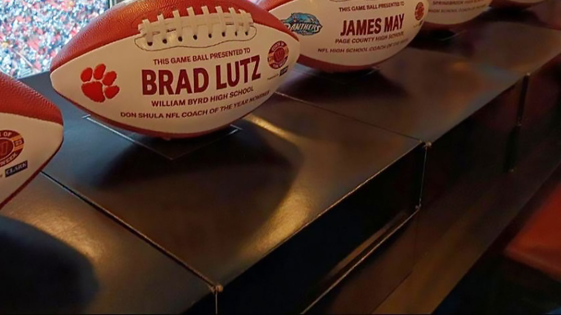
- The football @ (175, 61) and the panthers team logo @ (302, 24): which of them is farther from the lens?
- the panthers team logo
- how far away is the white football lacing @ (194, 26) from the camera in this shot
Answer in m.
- approximately 0.952 m
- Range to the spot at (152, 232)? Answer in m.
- approximately 0.838 m
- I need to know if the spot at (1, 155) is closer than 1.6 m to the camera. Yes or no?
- yes
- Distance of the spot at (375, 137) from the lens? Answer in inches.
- approximately 40.1 in
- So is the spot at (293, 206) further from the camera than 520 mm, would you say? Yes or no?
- yes
